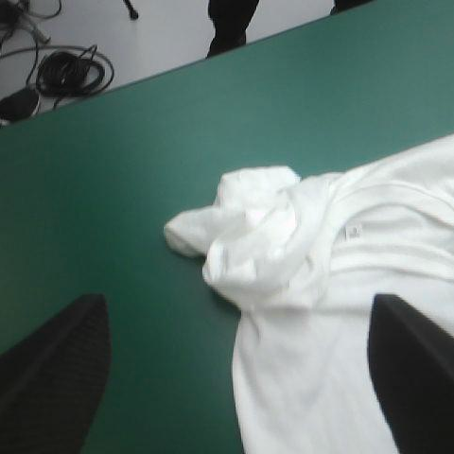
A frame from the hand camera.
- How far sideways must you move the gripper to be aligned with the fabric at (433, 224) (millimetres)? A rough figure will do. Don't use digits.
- One hundred seventy-six millimetres right.
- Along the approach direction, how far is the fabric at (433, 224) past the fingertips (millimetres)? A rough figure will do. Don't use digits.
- Two hundred eighty-three millimetres.
